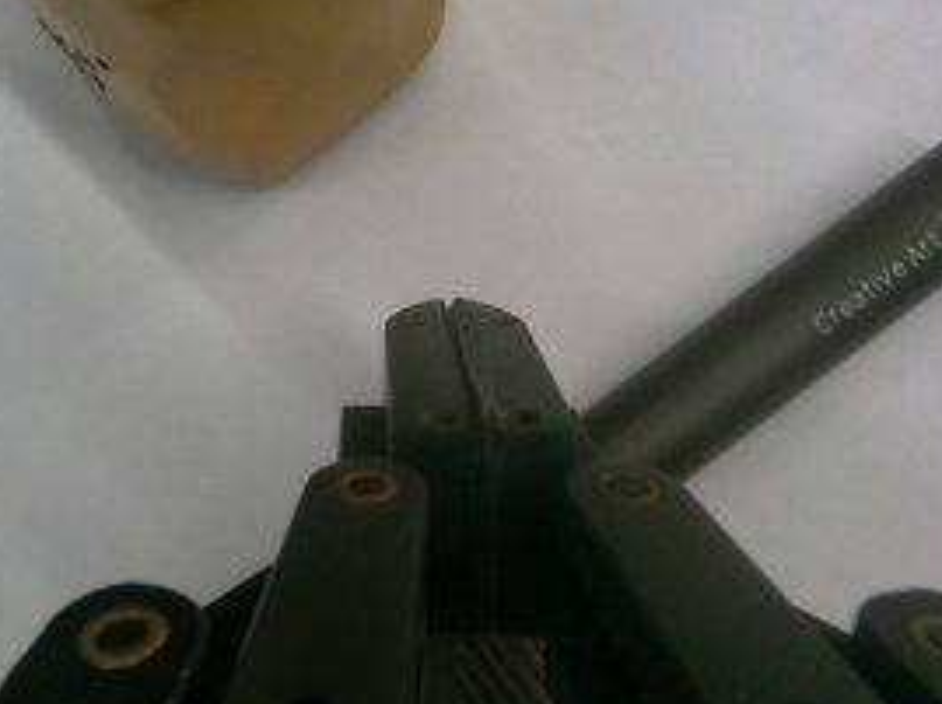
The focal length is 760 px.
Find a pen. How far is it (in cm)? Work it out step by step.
Location: (828, 292)
Opposite edges: (803, 248), (870, 338)
Apparent span = √((870 - 803)² + (338 - 248)²) = 112 px
True span ≈ 1.8 cm
Distance = focal length × true span / apparent span = 760 × 1.8 / 112 = 12.2 cm
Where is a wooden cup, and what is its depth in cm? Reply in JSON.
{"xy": [236, 29], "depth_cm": 10.3}
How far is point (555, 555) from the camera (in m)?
0.074
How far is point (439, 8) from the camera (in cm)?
14.0
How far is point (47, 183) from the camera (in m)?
0.156
